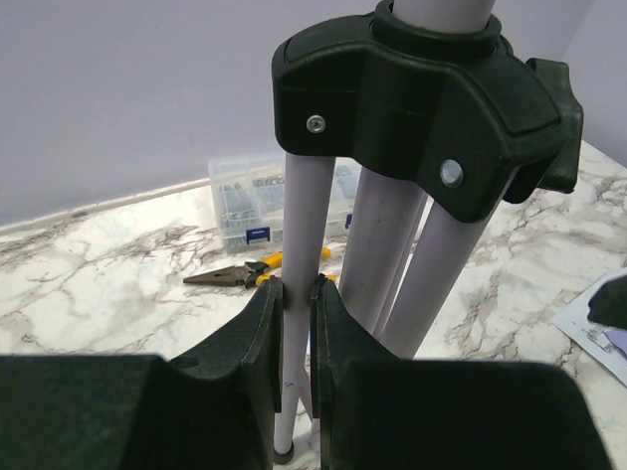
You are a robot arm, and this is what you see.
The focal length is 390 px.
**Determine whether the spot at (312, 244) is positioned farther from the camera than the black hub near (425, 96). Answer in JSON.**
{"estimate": true}

